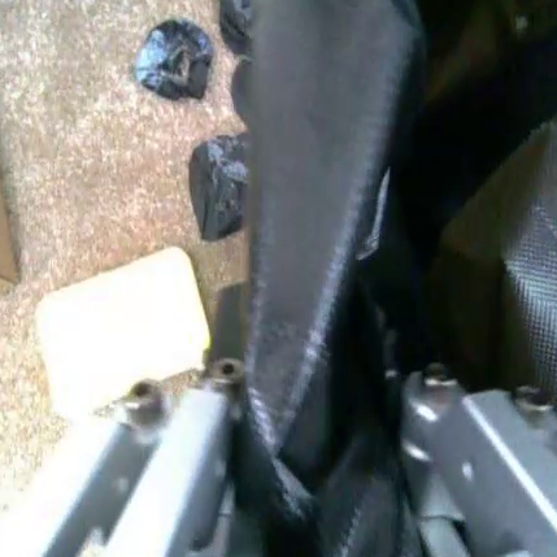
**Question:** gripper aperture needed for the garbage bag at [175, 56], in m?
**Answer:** Probably around 0.058m.

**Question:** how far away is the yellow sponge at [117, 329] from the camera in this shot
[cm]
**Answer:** 29.7cm.

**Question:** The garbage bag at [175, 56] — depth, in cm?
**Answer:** Roughly 35.3cm.

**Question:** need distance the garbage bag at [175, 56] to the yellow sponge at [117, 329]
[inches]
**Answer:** Close to 7.1in.

